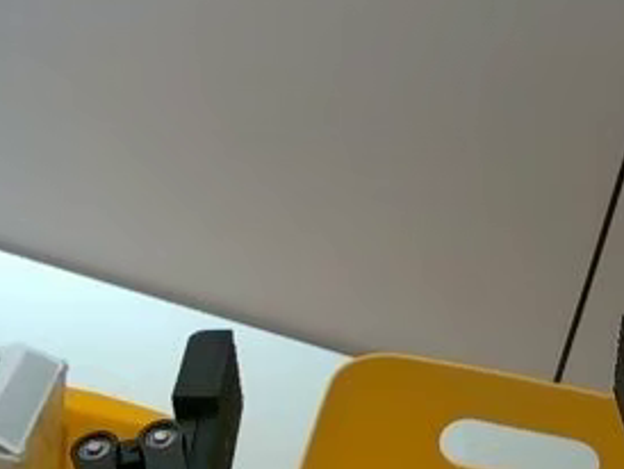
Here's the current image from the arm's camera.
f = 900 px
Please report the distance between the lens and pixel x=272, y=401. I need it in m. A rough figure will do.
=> 0.57
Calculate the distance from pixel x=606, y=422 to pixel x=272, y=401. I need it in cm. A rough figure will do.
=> 22
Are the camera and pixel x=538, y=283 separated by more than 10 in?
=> Yep
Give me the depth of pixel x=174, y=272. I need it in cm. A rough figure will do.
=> 64
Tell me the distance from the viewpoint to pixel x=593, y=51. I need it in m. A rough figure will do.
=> 0.47
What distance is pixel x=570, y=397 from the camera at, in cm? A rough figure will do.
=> 42
